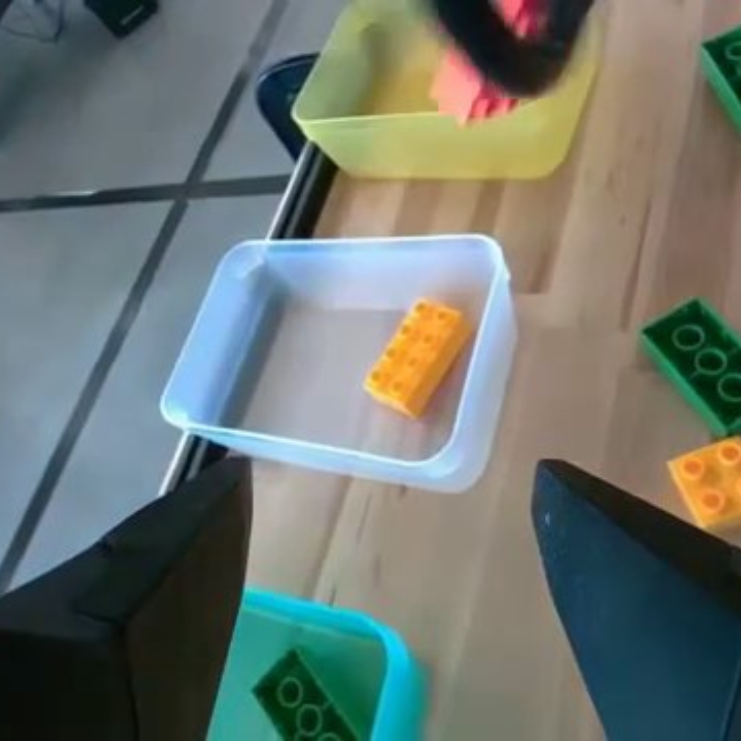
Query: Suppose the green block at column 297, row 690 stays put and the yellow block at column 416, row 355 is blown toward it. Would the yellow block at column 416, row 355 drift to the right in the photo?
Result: No
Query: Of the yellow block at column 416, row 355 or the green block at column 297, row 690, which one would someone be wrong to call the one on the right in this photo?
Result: The green block
